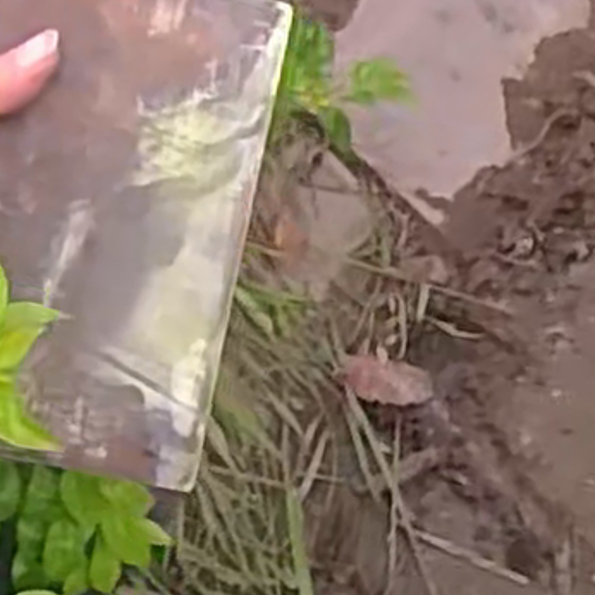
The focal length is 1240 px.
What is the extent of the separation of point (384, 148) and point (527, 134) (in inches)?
7.05

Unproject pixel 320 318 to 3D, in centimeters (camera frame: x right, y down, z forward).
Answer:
(2.1, 2.0, 112.9)

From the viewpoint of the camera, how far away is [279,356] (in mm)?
1092

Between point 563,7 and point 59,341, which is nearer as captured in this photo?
point 59,341

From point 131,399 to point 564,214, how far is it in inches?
33.37

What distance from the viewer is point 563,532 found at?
106.1 centimetres

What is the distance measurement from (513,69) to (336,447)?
1.558ft

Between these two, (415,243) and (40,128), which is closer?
(40,128)

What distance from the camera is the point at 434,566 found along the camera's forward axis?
3.448ft

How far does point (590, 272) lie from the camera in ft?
3.996

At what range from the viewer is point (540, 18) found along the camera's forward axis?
1.350m

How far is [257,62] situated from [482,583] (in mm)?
692

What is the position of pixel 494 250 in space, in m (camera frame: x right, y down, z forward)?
(0.193, -0.046, 1.218)

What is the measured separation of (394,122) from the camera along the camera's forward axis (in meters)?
1.201

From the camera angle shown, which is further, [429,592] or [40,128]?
[429,592]

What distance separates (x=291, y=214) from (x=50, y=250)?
69.1cm

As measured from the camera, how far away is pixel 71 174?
0.458 meters

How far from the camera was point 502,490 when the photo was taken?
1087 millimetres

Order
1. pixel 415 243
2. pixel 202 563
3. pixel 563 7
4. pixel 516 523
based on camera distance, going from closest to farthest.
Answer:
pixel 202 563 → pixel 516 523 → pixel 415 243 → pixel 563 7

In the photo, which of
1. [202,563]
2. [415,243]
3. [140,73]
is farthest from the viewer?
[415,243]

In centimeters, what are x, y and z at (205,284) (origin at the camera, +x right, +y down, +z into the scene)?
(-3.5, -0.5, 46.7)

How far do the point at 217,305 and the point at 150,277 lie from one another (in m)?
0.027

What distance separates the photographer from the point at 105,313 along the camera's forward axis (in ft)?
1.537
